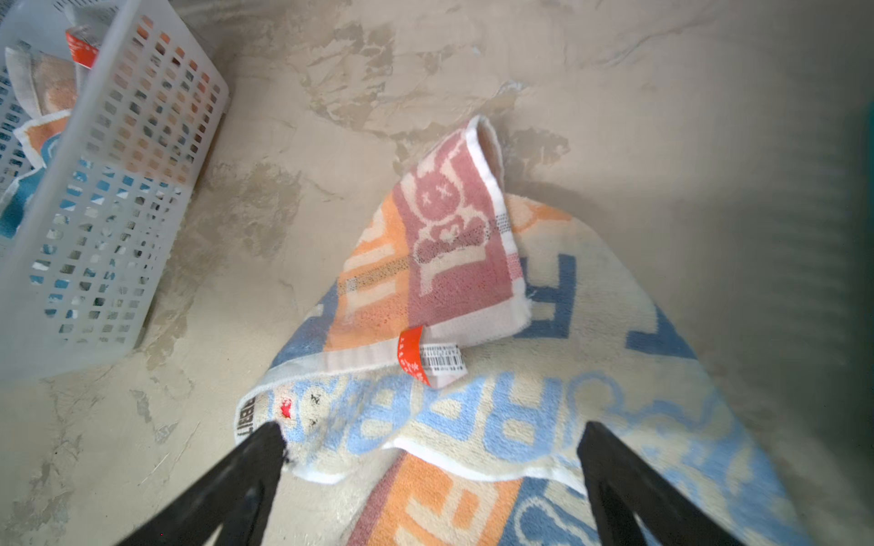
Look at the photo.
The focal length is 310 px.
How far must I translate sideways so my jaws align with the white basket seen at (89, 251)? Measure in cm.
Left: 26.1 centimeters
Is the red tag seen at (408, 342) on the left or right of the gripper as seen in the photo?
Left
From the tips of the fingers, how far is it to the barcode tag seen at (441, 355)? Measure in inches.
2.2 inches
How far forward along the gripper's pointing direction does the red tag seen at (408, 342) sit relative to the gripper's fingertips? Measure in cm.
6.6 centimeters
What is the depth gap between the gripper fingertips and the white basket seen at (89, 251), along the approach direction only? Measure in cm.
15.8 centimeters
